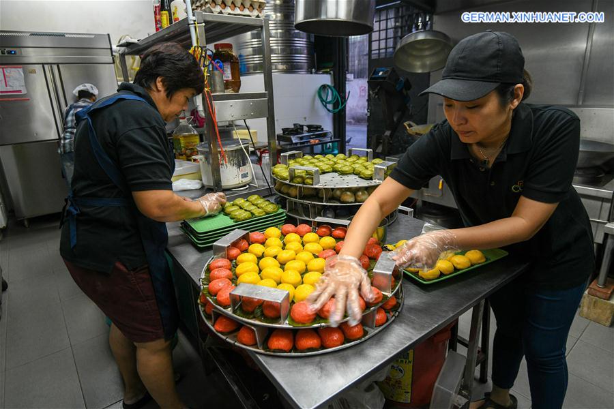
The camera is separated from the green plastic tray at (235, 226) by 4.8 ft.
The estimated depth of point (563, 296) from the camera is 4.0 ft.
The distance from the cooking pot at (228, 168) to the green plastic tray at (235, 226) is 1.3 ft.
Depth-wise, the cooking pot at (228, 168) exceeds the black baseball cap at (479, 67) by 2.6 ft.
